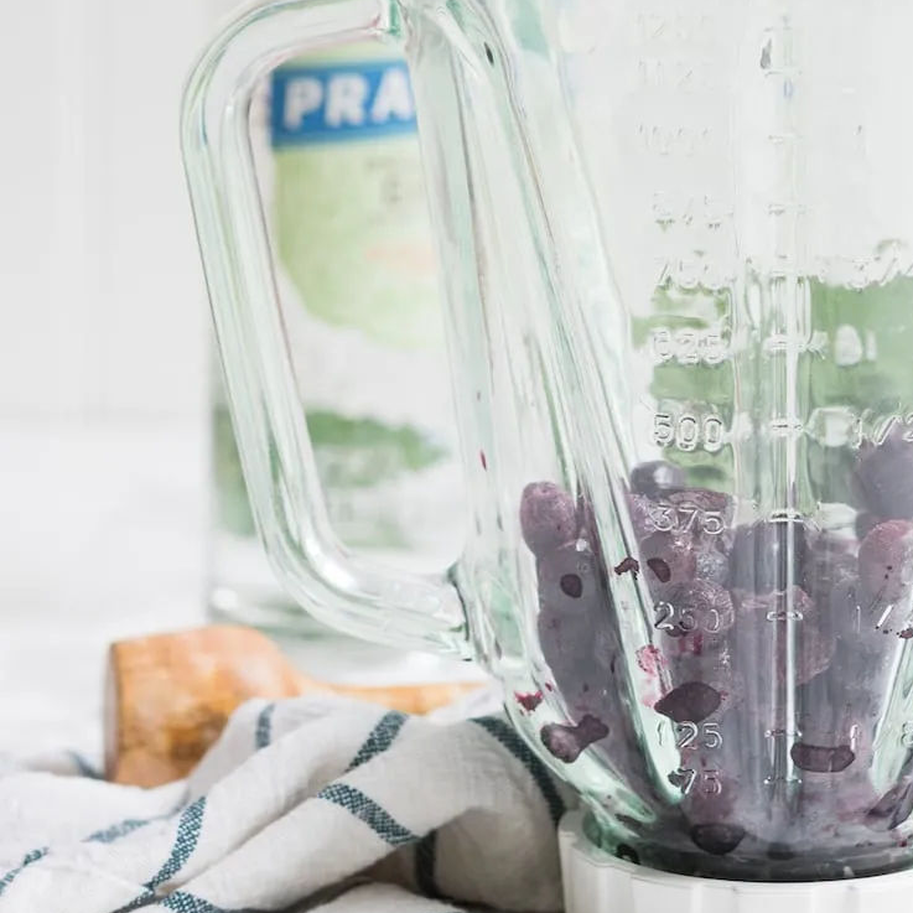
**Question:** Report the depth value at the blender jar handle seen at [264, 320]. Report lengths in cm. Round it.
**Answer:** Maybe 66 centimetres.

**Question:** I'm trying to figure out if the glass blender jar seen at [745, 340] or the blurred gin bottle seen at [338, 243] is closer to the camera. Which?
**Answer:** The glass blender jar is in front.

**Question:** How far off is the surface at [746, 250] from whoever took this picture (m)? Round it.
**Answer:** Depth: 0.63 metres.

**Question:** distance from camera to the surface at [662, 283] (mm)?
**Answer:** 635 millimetres.

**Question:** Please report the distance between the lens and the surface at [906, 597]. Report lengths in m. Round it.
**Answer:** I'd estimate 0.63 metres.

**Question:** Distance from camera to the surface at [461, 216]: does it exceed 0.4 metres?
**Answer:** Yes

